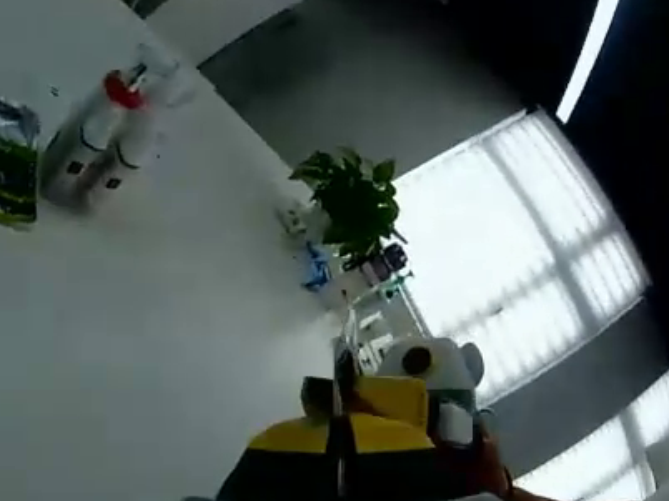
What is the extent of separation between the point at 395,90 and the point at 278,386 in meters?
2.656

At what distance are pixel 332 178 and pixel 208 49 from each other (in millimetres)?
2165

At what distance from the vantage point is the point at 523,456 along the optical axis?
187.0 cm

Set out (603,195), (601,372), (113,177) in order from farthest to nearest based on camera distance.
(603,195) → (601,372) → (113,177)

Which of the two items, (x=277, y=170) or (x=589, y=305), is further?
(x=589, y=305)

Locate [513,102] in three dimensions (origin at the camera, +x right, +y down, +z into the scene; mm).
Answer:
(1435, -1192, 2386)

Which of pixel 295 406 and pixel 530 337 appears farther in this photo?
pixel 530 337

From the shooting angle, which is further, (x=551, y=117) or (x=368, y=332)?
(x=551, y=117)

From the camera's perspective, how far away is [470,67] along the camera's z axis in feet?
8.252

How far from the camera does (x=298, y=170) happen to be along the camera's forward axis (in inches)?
45.24

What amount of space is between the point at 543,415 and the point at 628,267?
1.276 m

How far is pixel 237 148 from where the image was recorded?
0.985 metres

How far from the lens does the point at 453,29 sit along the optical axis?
2.618 m

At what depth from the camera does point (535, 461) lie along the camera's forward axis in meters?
1.835

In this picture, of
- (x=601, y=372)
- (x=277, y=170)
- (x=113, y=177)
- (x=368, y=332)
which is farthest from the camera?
(x=601, y=372)

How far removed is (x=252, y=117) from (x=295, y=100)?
412 millimetres

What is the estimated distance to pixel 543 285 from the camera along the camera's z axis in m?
2.137

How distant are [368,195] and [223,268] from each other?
58.2cm

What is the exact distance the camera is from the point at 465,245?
232.9cm

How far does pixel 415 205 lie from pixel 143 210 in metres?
2.231

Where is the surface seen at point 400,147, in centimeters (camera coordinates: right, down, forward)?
(49.3, -77.4, 253.5)

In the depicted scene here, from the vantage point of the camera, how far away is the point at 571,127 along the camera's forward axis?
2.251 m

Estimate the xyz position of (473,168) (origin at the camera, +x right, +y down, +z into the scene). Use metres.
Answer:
(1.025, -0.603, 2.411)
